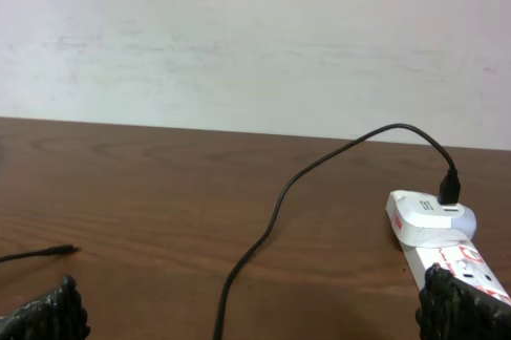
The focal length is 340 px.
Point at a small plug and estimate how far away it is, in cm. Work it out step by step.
Position in the image: (449, 188)
Opposite edges: (446, 204), (453, 169)
Span in pixels = sqrt((453 - 446)**2 + (204 - 169)**2) = 36 px
True span ~ 3.5 cm
Depth = focal length * true span / span in pixels = 340 * 3.5 / 36 = 33.1 cm
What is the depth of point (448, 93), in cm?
54.1
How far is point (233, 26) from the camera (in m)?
0.532
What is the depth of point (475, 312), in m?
0.073
